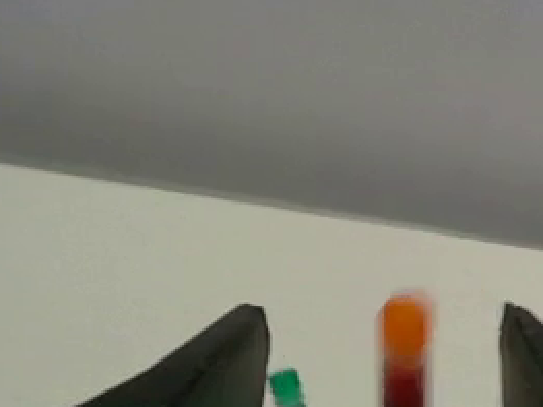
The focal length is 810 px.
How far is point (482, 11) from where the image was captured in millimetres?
444

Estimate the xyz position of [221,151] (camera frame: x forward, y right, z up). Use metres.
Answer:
(0.528, -0.030, 0.032)

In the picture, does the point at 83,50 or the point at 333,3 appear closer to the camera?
the point at 333,3

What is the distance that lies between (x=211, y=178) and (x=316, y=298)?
140 mm

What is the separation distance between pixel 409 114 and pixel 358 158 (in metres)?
0.046

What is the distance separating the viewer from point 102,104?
0.517m

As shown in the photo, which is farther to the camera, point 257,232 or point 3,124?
point 3,124

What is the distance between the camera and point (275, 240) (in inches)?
18.41

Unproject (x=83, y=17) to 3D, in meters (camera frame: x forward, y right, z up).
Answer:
(0.483, -0.103, 0.104)

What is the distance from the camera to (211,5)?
46.6 centimetres

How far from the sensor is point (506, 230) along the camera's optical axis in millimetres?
535

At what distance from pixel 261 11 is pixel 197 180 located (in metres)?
0.130

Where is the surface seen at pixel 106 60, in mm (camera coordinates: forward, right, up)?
(498, -94, 83)

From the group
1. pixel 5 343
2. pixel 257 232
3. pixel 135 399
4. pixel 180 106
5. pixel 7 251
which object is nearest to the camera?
pixel 135 399

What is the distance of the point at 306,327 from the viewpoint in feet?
1.381

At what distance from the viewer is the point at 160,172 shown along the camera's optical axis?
0.545m

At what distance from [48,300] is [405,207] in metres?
0.233

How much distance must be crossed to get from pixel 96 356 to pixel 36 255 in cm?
7.5

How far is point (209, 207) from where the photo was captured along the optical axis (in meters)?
0.483

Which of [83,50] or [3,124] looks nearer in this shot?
[83,50]

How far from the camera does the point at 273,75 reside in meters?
0.488

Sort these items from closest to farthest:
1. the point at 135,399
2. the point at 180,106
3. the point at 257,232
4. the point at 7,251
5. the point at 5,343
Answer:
the point at 135,399
the point at 5,343
the point at 7,251
the point at 257,232
the point at 180,106

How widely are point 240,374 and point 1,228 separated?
1.144ft
